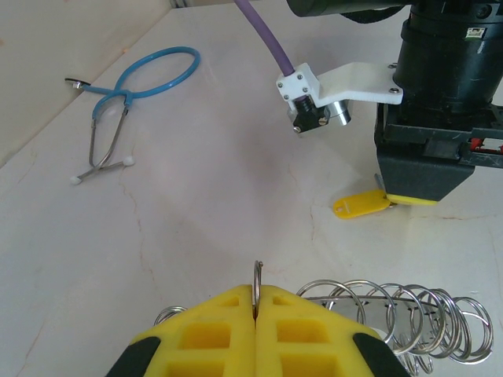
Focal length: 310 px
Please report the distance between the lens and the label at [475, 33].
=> 143 mm
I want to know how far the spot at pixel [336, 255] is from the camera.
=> 248 mm
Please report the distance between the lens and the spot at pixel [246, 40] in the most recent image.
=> 517 mm
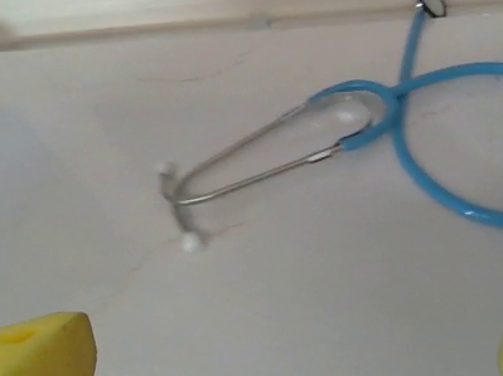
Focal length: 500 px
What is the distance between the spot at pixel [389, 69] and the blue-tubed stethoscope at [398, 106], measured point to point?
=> 52 mm
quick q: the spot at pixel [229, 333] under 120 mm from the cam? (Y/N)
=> N
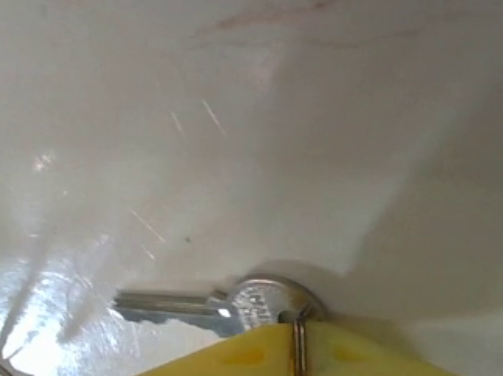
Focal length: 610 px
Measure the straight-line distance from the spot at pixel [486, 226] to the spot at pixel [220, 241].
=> 38 mm
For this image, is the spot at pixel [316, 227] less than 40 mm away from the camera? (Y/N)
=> N
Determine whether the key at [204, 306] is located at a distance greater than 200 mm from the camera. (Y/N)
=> N
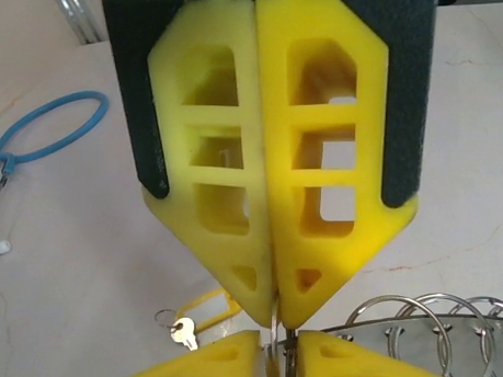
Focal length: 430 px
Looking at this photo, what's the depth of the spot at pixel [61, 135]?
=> 544 mm
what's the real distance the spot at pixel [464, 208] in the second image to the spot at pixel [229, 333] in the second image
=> 157 mm
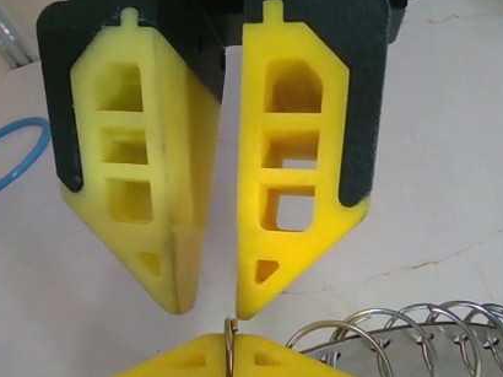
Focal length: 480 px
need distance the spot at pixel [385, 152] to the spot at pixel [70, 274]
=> 242 mm
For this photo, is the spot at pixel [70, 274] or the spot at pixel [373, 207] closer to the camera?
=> The spot at pixel [373, 207]
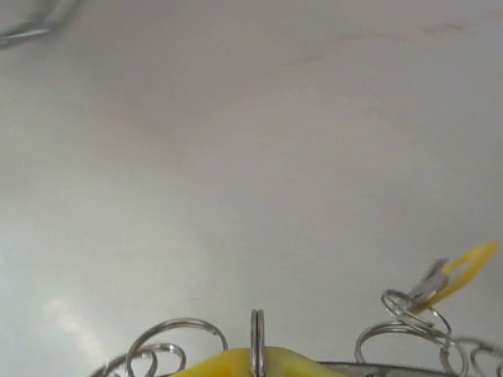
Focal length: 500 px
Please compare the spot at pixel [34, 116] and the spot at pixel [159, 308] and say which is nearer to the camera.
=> The spot at pixel [159, 308]
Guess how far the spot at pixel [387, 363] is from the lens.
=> 200 mm
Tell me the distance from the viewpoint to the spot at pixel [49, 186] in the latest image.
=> 255 mm
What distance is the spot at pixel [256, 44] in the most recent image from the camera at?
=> 242 mm
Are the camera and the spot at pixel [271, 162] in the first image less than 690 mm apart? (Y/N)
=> Y
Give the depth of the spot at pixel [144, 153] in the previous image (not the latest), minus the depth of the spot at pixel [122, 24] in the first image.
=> -539 mm
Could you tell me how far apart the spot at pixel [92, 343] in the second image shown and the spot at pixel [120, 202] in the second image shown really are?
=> 285 mm
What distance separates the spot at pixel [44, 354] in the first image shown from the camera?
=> 259 mm
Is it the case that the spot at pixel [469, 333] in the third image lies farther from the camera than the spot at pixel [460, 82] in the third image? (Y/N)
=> Y
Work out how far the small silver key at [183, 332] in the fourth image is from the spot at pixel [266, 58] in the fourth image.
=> 243 mm
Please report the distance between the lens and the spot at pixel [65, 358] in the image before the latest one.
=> 300 mm
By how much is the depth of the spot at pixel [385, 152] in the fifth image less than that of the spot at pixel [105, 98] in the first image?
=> 169 mm
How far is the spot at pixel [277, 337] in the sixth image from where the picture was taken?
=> 213 mm
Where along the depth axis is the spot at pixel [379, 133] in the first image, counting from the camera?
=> 202 mm
